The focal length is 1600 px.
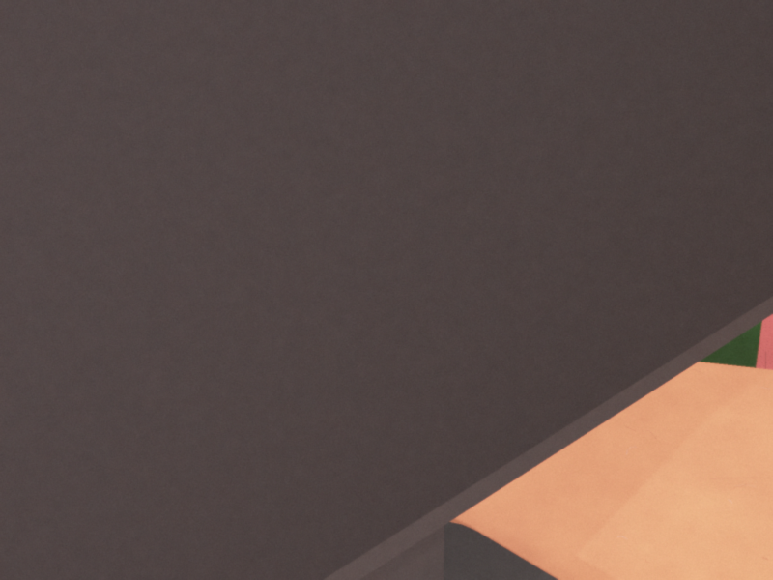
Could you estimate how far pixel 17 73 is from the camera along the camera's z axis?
38.9 centimetres

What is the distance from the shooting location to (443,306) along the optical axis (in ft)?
1.799

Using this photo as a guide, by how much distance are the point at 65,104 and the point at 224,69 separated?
0.052m

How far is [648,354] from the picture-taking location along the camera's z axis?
26.10 inches

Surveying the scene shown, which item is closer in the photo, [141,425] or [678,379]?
[141,425]

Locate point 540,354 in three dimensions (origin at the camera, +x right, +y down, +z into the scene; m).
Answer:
(0.058, 0.024, 0.603)

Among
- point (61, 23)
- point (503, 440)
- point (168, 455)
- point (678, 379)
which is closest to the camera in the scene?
point (61, 23)

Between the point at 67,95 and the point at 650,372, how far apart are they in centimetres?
33.9

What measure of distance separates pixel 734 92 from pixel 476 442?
0.177 metres

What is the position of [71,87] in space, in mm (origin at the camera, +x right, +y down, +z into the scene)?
(-79, -51, 402)

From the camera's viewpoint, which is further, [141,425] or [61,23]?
[141,425]

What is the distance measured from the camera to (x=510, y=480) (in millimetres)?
621

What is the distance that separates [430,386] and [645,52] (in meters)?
0.145

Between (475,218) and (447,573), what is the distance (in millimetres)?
224

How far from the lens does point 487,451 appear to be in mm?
601

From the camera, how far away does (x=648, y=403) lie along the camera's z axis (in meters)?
0.846

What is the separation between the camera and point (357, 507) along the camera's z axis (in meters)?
0.554

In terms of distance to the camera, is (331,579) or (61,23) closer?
(61,23)

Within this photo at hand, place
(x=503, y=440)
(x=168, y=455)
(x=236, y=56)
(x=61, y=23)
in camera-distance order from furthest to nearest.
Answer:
(x=503, y=440) > (x=168, y=455) > (x=236, y=56) > (x=61, y=23)

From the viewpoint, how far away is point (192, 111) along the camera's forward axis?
1.424 feet

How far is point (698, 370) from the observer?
874mm

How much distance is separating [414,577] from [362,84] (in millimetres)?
219

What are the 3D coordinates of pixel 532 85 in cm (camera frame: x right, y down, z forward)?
(4.9, -6.9, 54.0)
